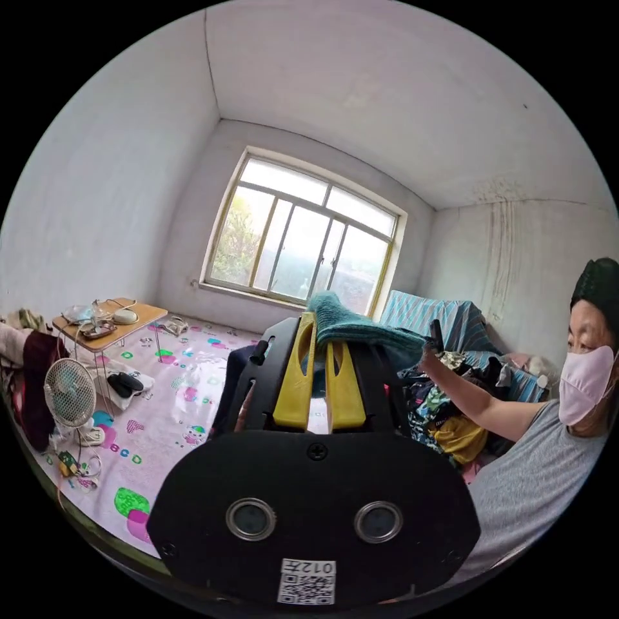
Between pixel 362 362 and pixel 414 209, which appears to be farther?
pixel 414 209

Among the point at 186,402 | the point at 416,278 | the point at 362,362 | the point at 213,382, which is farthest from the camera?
the point at 416,278

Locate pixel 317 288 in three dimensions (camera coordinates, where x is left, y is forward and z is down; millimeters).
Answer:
(-60, 2470, -360)

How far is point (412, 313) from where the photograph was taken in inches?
75.86

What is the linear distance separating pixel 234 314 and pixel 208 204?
1386 mm

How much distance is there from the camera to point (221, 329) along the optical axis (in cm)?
198.8

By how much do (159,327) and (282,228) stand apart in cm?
183.6

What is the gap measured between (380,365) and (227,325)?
232.1 centimetres

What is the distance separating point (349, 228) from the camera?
2.360m

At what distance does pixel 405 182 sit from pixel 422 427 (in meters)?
3.015

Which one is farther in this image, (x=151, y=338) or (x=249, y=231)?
(x=249, y=231)

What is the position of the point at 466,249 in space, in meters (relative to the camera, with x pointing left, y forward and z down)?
(-2.115, 1.870, -0.894)

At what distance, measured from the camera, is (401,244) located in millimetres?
2423

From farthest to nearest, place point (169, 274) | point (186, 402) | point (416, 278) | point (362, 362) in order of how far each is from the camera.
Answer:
point (416, 278), point (169, 274), point (186, 402), point (362, 362)

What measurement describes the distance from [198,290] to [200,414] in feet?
5.386

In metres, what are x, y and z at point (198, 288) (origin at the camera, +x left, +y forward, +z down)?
(1.384, 1.932, -0.317)

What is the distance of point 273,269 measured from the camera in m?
2.246

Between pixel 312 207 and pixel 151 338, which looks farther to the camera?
pixel 312 207

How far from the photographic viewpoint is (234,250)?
2065mm

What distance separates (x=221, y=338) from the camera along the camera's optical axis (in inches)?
69.08

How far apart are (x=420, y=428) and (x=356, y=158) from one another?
121.17 inches

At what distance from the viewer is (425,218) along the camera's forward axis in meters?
2.421

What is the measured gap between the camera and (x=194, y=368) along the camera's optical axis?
1.116 meters
